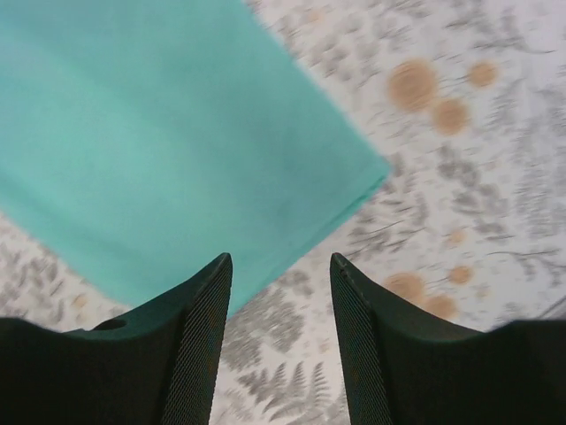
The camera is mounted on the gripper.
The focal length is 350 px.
<question>How much distance separates the camera from pixel (294, 111) in inches? Tell me briefly.</question>
<answer>The distance from the camera to pixel (294, 111) is 11.2in.</answer>
<question>Say the depth of pixel (495, 245). Use inches. Tell me briefly.</question>
<answer>The camera depth at pixel (495, 245) is 12.2in.</answer>
<question>How much farther off is pixel (255, 391) than pixel (363, 98) in inches? Tell me briefly.</question>
<answer>With pixel (363, 98) set to zero depth, pixel (255, 391) sits at 3.2in.</answer>
